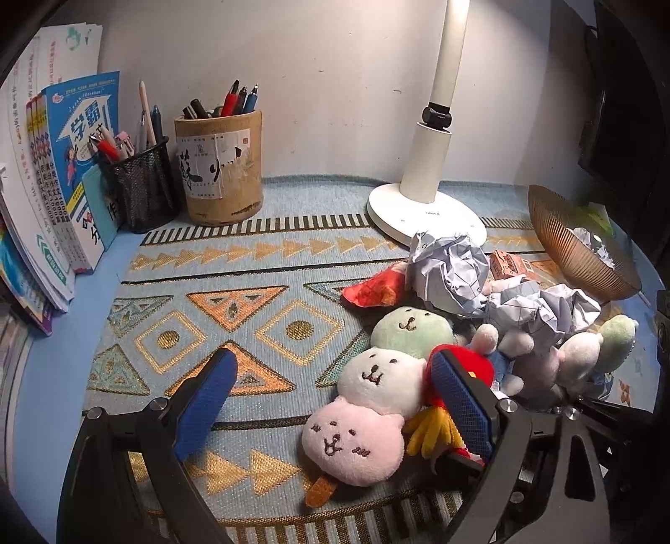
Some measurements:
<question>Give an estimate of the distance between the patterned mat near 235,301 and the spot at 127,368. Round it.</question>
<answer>Approx. 10 centimeters.</answer>
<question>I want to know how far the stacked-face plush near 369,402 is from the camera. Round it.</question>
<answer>Approx. 11 centimeters.</answer>
